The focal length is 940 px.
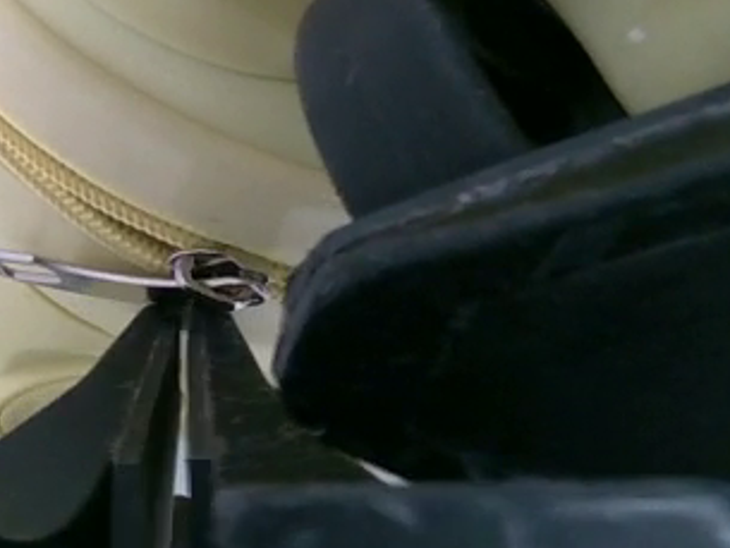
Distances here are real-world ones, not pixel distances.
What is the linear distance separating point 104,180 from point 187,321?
2.4 centimetres

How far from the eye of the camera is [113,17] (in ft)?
0.388

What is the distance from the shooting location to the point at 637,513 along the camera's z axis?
0.034 meters

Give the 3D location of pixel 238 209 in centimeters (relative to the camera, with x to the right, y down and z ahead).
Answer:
(-1.8, -0.9, 12.7)

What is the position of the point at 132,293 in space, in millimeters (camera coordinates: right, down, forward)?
(-37, 3, 142)

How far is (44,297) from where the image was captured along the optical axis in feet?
0.502

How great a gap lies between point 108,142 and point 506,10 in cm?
6.8

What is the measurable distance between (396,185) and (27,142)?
0.247ft

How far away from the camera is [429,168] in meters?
0.076

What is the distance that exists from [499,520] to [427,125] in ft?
0.155

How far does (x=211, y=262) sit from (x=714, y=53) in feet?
0.260

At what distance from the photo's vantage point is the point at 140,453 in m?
0.088

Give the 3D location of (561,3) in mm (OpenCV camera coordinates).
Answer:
(15, -22, 76)

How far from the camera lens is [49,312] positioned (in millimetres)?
155

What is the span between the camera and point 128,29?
11.9 cm

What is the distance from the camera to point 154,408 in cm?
10.6

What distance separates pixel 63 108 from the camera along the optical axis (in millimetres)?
125
